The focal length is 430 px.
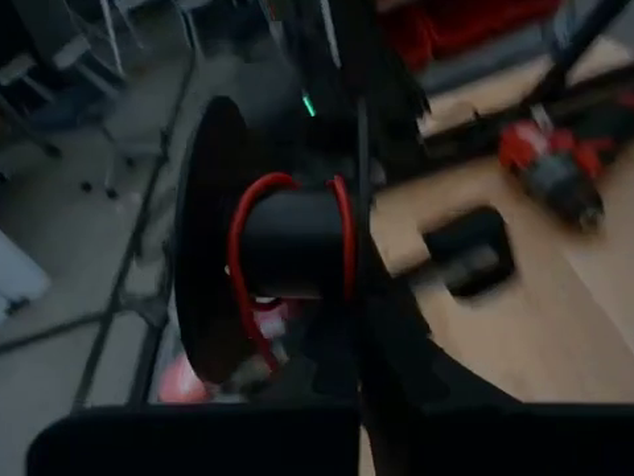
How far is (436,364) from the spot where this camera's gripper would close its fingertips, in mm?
41

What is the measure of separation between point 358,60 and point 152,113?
11.347 feet

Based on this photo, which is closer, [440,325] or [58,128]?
[440,325]

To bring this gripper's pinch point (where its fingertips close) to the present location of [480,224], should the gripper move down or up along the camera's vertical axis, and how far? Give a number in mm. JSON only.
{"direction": "up", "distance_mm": 27}

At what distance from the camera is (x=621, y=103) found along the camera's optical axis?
47.6cm

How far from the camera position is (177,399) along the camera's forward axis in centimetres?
44.7

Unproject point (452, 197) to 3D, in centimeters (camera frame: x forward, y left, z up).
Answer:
(53.7, -17.2, 5.1)

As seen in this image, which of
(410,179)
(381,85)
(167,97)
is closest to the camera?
(381,85)

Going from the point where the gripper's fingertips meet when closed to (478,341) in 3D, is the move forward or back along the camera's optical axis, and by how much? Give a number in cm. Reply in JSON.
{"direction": "forward", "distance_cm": 28.6}

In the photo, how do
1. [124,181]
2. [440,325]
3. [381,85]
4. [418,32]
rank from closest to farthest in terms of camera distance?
[440,325], [381,85], [418,32], [124,181]

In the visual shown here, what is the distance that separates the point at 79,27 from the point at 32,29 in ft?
0.829

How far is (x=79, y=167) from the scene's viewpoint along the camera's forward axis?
338.8cm

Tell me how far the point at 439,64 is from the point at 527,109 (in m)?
1.456

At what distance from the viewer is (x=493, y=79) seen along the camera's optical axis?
2.200 ft

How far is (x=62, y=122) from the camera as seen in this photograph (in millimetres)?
2643

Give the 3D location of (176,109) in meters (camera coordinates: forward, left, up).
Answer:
(3.396, 1.106, 1.015)

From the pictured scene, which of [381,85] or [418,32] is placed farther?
[418,32]

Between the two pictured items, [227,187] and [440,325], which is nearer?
[227,187]

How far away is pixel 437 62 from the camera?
1.819 meters

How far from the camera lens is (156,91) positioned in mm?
3845

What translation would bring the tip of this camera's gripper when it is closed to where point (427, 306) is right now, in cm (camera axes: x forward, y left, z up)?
(33.6, -10.3, -5.1)

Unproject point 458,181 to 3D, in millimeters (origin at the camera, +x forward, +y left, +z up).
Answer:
(552, -185, 73)

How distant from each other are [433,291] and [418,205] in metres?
0.140

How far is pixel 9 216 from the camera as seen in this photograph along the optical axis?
322.9 cm

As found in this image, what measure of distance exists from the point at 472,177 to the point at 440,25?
1549mm

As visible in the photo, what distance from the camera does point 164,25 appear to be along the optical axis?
463.1 centimetres

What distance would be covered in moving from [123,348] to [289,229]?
1912 millimetres
